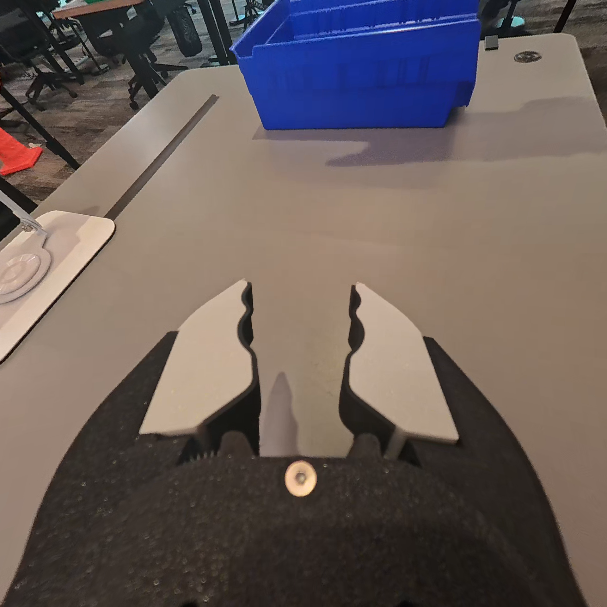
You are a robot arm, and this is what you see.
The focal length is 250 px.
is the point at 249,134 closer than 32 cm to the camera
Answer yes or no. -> no
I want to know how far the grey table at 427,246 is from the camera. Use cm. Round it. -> 25 cm from the camera.
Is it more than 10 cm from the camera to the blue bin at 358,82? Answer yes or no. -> yes
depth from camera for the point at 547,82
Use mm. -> About 345 mm.
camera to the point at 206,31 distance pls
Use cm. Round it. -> Depth: 328 cm.
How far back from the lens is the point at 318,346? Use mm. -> Estimated at 219 mm.
